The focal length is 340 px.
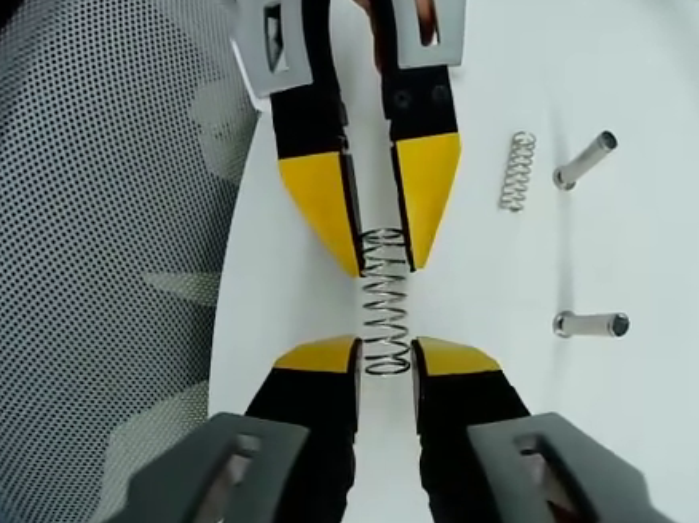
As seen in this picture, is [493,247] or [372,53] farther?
[372,53]

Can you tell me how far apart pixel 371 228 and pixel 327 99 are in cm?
10.7

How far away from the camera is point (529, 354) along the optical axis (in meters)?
0.173

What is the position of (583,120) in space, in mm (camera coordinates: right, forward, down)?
(181, 198, -103)

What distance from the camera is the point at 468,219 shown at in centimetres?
19.3

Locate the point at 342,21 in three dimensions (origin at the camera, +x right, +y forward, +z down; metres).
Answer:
(-0.009, 0.236, -0.203)

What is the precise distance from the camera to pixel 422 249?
10.9 cm

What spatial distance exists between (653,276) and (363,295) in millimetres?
210

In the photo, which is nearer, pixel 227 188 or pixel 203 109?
pixel 203 109

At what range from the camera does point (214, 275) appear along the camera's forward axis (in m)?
0.235

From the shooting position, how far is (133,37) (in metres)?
0.137

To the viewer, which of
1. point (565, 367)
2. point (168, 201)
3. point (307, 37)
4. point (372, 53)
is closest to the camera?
point (307, 37)

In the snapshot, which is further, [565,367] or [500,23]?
[500,23]

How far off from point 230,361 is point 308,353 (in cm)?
10.8

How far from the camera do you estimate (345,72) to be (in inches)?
8.79

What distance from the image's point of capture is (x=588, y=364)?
16.6 cm

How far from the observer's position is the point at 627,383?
15.9 cm

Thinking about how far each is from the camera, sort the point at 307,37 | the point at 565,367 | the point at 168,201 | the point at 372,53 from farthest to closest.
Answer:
the point at 372,53 > the point at 168,201 > the point at 565,367 > the point at 307,37

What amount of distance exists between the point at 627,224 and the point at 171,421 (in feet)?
1.142

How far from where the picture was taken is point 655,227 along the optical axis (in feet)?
0.579

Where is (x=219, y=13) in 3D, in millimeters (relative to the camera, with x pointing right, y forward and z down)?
(-98, 179, -170)

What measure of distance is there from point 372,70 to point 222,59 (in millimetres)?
114

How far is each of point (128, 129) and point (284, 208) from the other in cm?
11.1
